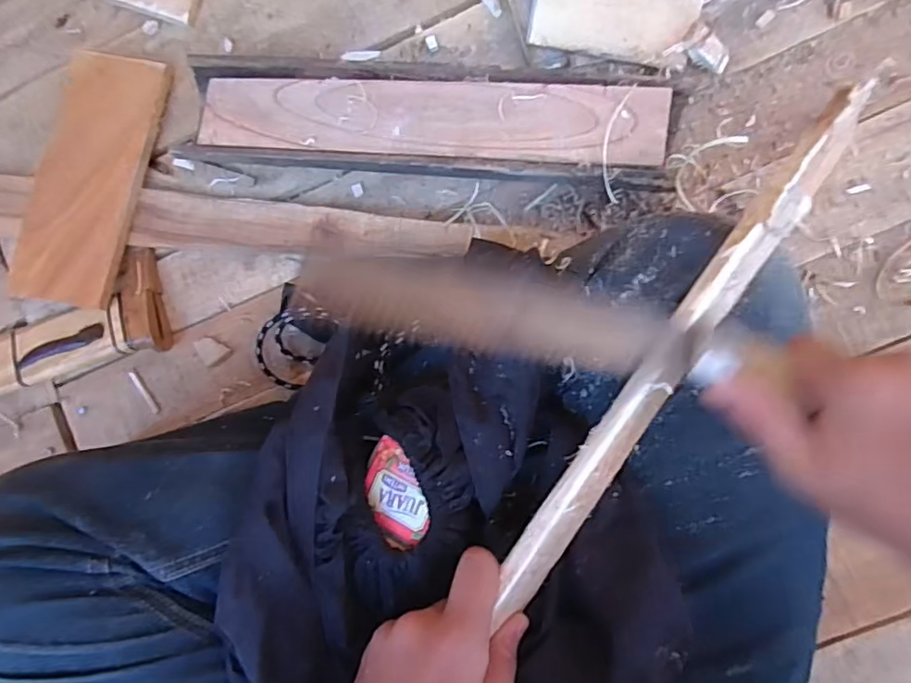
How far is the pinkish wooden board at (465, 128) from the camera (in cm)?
46.3
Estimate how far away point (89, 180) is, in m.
0.52
